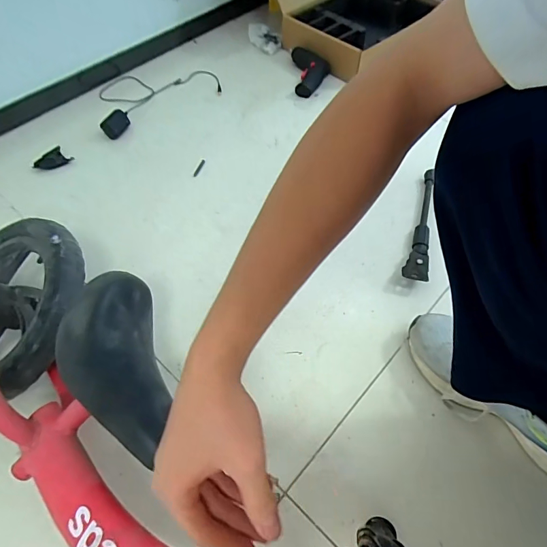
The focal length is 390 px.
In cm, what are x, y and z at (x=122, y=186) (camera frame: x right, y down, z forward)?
(-29.7, -17.2, 75.8)

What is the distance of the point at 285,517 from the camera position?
1.527 feet

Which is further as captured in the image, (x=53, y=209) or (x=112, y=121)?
(x=112, y=121)

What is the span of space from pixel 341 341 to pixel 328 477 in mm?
189

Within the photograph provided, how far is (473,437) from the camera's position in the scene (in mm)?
516

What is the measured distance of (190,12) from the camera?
1009 millimetres

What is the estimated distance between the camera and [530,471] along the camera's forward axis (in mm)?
492

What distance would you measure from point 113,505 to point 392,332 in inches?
16.85

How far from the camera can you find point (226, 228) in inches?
28.15

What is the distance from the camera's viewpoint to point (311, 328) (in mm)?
603

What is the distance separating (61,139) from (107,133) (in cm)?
9.3

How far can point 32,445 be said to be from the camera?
420 mm

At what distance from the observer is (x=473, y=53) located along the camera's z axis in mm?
213

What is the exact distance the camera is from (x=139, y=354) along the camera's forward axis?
0.42 metres

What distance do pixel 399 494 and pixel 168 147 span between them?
0.74 metres

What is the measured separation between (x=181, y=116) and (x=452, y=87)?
2.475 ft

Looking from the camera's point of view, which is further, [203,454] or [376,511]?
[376,511]

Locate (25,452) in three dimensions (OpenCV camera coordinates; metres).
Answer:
(-0.272, 0.196, 0.423)

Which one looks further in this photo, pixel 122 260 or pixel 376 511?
pixel 122 260

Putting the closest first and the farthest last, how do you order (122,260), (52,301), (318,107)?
(52,301)
(122,260)
(318,107)

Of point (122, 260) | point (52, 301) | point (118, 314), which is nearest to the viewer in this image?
point (118, 314)

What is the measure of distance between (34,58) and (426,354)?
1333 millimetres

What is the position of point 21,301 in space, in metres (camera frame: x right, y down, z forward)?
(-0.339, 0.038, 0.519)
